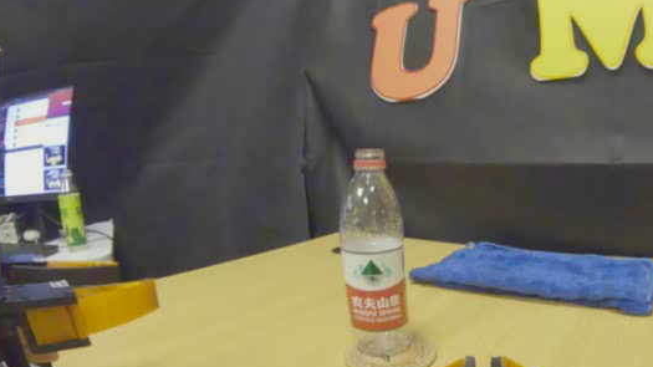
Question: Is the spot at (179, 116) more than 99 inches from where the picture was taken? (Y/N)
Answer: N

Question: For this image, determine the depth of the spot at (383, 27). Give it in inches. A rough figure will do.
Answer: 38

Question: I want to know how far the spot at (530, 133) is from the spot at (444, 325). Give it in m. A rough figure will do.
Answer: 0.44

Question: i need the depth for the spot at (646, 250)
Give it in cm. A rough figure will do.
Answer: 47

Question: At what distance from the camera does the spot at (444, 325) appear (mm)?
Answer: 414

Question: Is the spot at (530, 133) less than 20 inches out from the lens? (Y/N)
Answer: N

